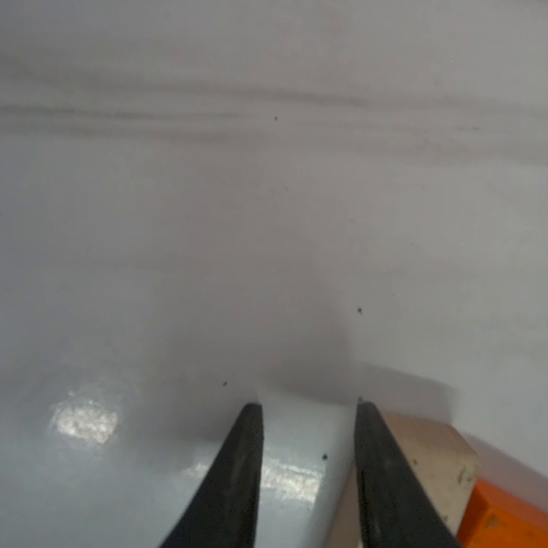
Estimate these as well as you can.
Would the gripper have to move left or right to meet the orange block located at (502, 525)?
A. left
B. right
B. right
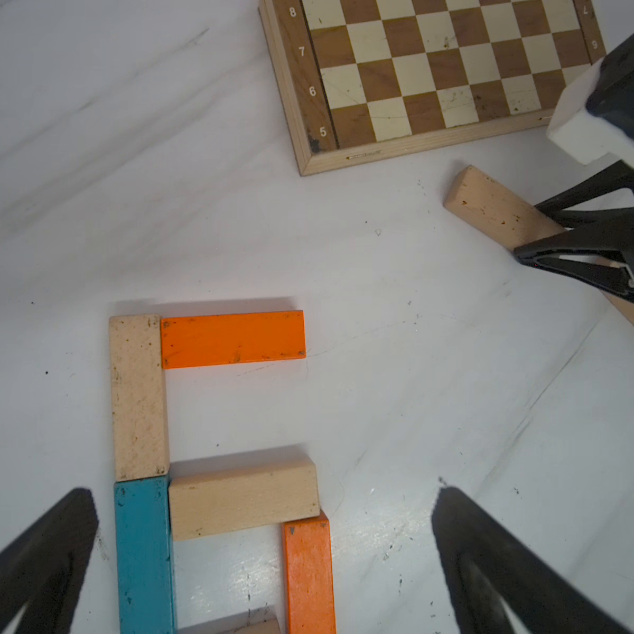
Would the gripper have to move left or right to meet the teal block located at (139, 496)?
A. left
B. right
A. left
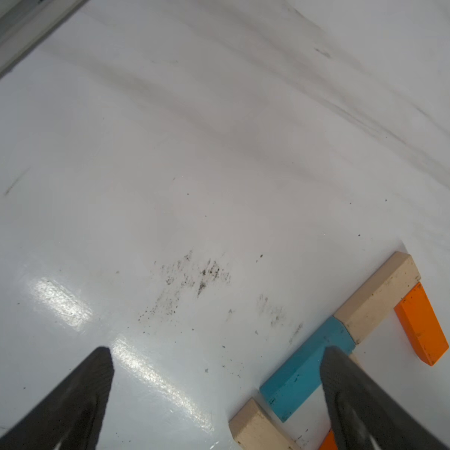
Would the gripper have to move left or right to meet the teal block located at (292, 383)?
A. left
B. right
B. right
